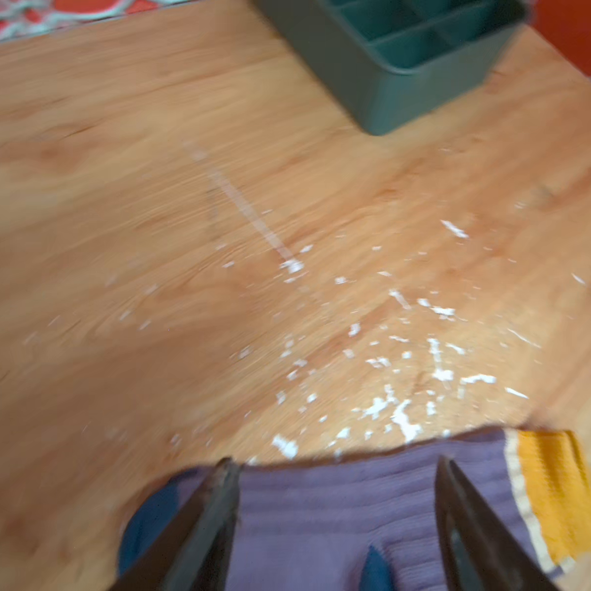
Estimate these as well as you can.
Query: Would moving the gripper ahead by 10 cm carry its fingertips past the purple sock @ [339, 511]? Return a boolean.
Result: true
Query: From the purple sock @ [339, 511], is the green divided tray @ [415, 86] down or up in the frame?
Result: up
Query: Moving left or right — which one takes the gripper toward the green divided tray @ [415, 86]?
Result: right
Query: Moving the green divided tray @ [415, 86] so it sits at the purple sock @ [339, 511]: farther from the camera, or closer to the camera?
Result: closer
